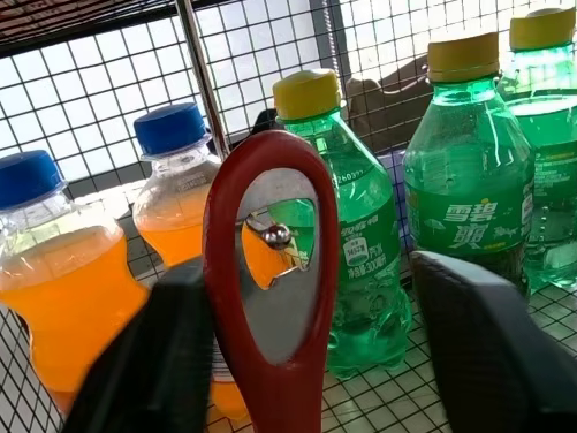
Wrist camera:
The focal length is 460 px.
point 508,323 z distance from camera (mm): 68
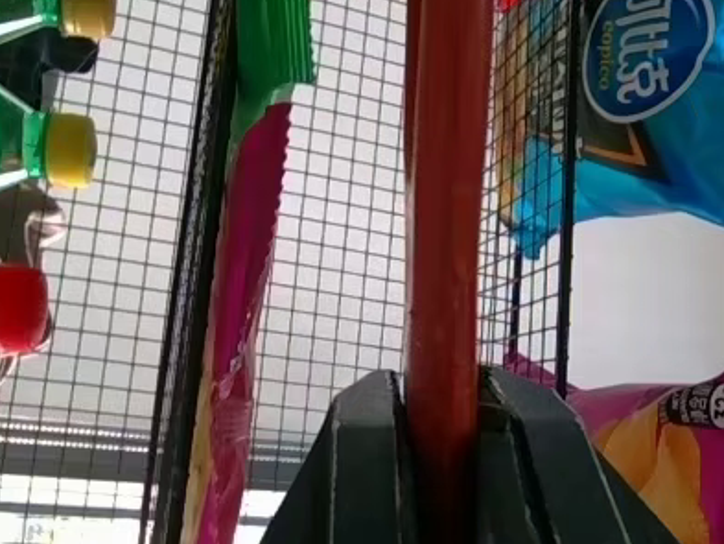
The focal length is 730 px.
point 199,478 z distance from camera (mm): 149
